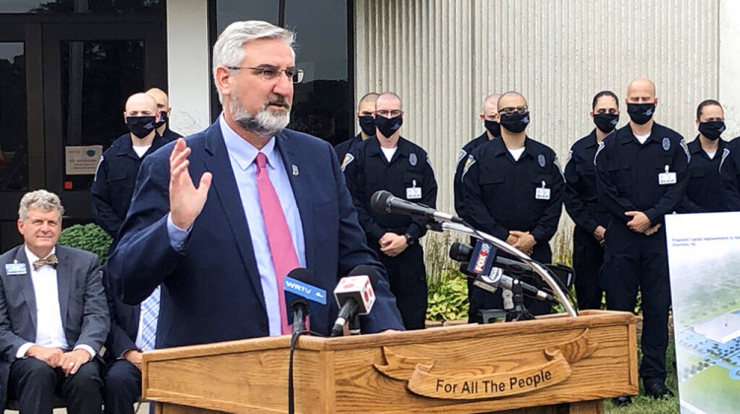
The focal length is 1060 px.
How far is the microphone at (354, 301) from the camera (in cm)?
280.7
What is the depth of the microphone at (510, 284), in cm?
358.6
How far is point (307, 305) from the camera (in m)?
2.857
